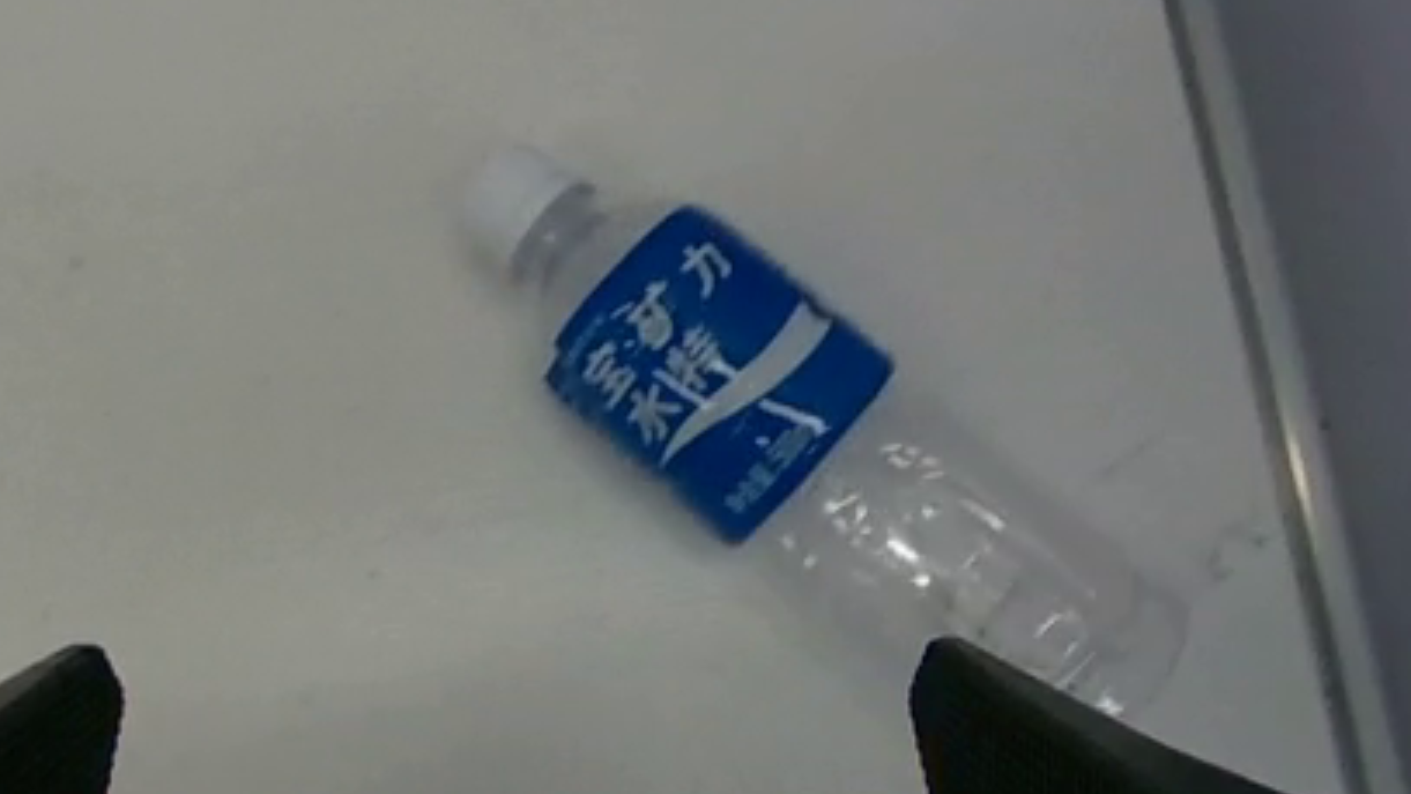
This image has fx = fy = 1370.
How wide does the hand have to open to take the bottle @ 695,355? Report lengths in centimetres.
about 5.9 cm

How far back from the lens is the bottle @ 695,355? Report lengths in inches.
about 13.1 in

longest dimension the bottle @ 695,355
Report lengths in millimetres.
about 235 mm

